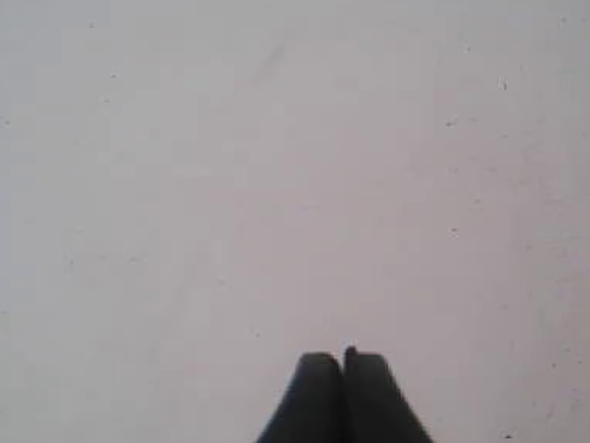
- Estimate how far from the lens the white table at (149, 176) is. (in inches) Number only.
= 14.7
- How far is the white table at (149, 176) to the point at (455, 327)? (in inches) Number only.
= 6.7
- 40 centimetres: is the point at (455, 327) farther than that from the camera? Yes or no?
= no
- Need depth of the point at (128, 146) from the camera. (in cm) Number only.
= 39.2
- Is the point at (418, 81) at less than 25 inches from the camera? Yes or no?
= yes
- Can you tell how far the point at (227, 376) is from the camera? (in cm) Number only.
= 28.2
